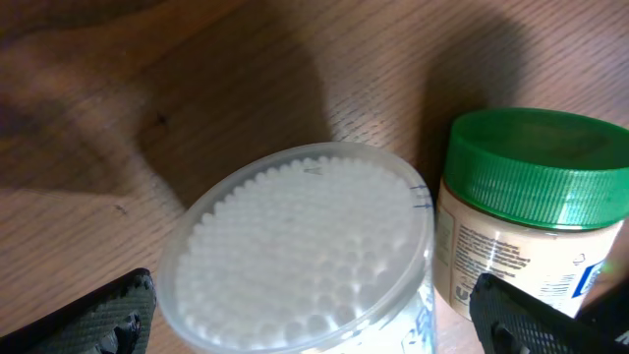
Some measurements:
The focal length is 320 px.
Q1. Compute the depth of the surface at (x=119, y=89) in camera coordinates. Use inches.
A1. 3.9 in

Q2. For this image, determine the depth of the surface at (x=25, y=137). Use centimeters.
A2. 9.7 cm

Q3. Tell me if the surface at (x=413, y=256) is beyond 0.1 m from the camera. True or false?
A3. False

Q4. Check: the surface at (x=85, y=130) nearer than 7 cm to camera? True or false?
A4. False

